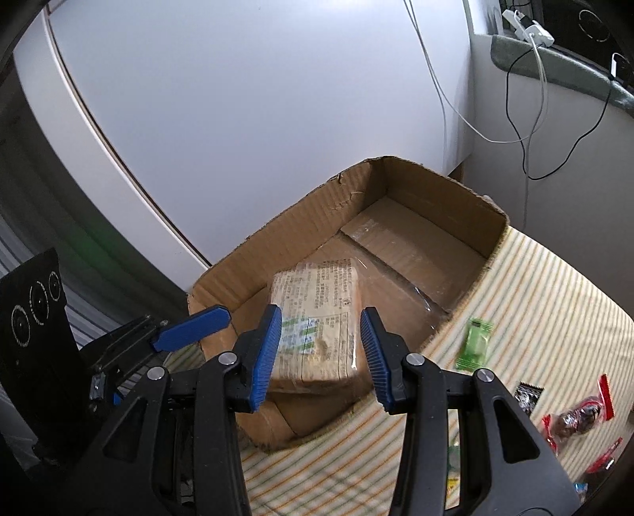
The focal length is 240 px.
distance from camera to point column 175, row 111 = 6.0in
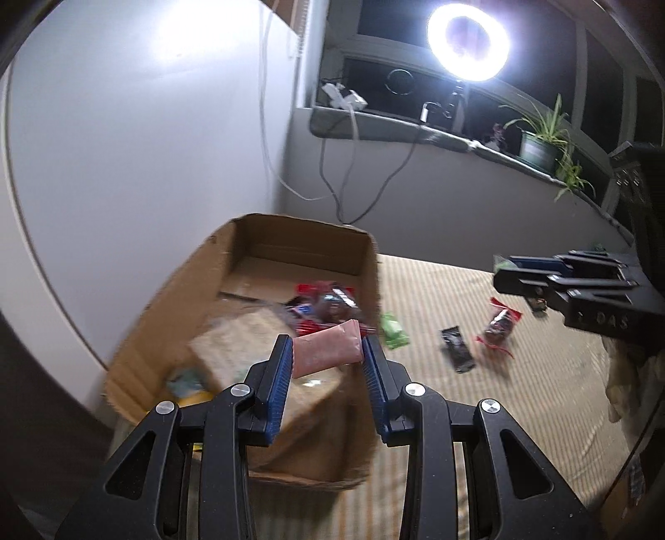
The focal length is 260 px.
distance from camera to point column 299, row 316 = 8.7in
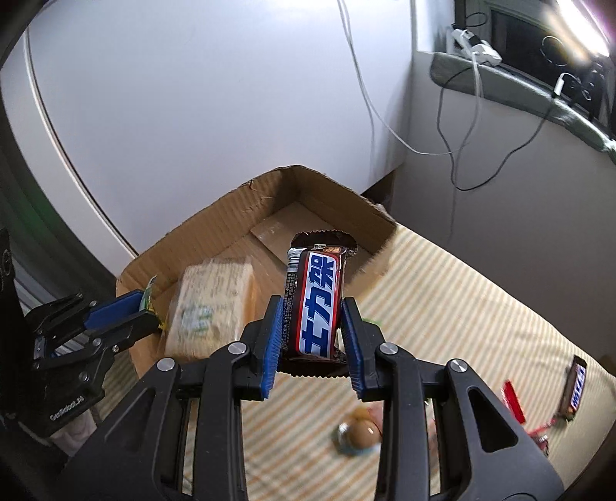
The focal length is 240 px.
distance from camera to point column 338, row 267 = 4.7in
